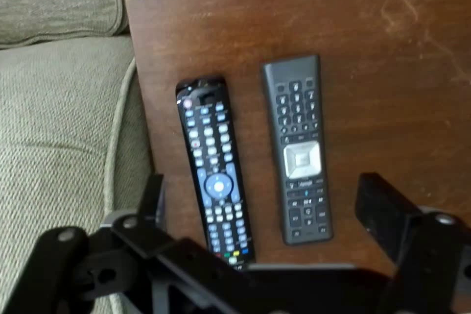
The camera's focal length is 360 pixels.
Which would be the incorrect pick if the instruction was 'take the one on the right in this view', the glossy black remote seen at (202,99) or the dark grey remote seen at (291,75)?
The glossy black remote
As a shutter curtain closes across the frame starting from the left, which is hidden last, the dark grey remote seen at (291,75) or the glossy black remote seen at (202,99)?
The dark grey remote
